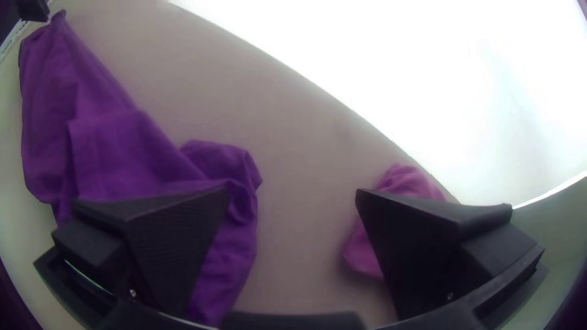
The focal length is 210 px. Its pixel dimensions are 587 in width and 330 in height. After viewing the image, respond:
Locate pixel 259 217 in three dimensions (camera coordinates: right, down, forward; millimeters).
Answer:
(-30, 67, 174)

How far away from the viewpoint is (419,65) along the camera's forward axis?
0.354m

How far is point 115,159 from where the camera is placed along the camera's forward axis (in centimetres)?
14.6

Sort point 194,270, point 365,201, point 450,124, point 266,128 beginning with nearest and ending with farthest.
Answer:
point 194,270
point 365,201
point 266,128
point 450,124

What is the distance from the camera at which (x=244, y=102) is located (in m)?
0.214

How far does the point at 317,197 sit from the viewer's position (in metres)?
0.196

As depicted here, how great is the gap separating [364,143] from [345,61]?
0.229 meters

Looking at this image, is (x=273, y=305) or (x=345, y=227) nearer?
(x=273, y=305)

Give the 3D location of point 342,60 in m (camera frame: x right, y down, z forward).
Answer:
(0.097, -0.161, 0.397)

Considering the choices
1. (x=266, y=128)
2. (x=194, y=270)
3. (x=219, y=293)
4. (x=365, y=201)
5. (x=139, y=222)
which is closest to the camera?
(x=139, y=222)

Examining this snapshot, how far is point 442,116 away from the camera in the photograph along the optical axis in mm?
389

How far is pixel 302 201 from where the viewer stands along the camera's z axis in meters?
0.190

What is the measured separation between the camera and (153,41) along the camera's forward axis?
0.694 ft

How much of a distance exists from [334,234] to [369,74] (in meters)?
0.343

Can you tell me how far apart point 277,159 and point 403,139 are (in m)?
0.351

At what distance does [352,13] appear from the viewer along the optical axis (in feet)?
1.131

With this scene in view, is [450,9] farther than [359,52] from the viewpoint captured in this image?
No

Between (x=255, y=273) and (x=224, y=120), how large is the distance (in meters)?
0.147

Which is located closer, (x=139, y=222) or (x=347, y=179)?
(x=139, y=222)

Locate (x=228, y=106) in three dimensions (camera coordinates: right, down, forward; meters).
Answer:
(-0.067, -0.035, 0.208)

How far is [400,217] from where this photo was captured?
0.065 meters

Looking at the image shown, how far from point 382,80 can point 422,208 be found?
41.1cm

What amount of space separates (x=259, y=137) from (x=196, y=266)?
0.144 m
